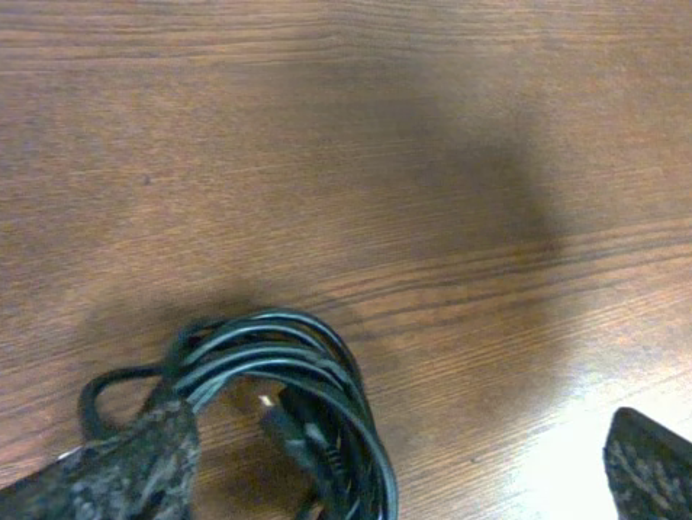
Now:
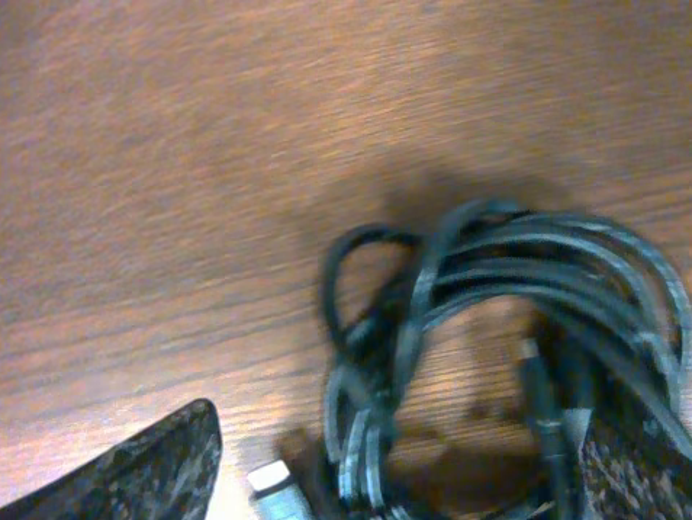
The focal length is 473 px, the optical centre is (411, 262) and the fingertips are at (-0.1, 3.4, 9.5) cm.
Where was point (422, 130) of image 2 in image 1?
[142, 261]
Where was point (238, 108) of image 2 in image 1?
out of view
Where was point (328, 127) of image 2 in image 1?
[64, 261]
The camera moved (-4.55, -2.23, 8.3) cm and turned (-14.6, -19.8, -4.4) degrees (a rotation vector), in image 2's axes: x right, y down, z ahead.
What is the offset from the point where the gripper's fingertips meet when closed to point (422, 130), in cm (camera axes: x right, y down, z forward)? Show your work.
Match in image 1: (142, 261)
Lens distortion: small
With the camera's turn undone = (142, 261) rotated by (14.6, 19.8, 4.4) degrees = (329, 131)
Disparity in x = 329 - 422 = -93 px
Pixels from centre = 329 - 411 = -82 px
Depth = (focal length * move right - pixels from centre * move ahead) / disparity = (473 * (-4.55) - (-82) * 8.3) / (-93) = (-2152.15 - (-680.6)) / (-93) = -1471.55 / (-93) = 15.8 cm
Right of the camera = (x - centre x) * depth / focal length = (422 - 411) * 15.8 / 473 = 0.4 cm
Down from the camera = (y - centre y) * depth / focal length = (130 - 262) * 15.8 / 473 = -4.4 cm
From the fingertips = (right, down, depth) - fingertips = (0.4, -4.4, 15.8) - (-0.1, 3.4, 9.5) = (0.5, -7.8, 6.3) cm
Between the fingers? no
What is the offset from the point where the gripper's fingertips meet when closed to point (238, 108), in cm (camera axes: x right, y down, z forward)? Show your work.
Match in image 1: out of view, so can't triangulate
Depth: about 15.1 cm
Right of the camera = (x - centre x) * depth / focal length = (238 - 411) * 15.1 / 473 = -5.5 cm
Down from the camera = (y - centre y) * depth / focal length = (108 - 262) * 15.1 / 473 = -4.9 cm
From the fingertips = (right, down, depth) - fingertips = (-5.5, -4.9, 15.1) - (-0.1, 3.4, 9.5) = (-5.4, -8.3, 5.6) cm
Between the fingers? no
